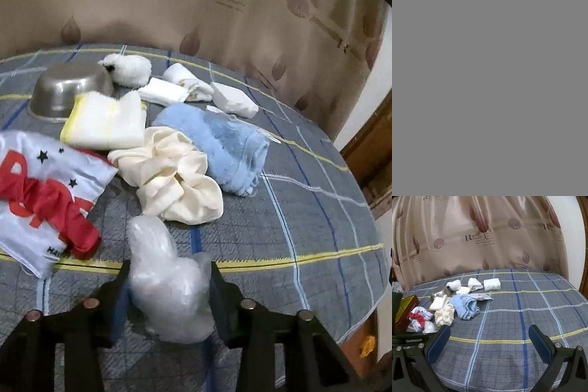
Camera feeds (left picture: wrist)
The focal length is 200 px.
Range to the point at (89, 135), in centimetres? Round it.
The depth is 14 centimetres.
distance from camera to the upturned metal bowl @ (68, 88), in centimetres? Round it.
The depth is 17 centimetres.
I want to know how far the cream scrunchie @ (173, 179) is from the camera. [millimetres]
That's 136 millimetres.
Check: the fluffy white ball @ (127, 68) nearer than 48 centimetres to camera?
Yes.
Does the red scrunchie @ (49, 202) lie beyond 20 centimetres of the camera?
No.
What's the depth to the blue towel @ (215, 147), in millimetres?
Maybe 182 millimetres.
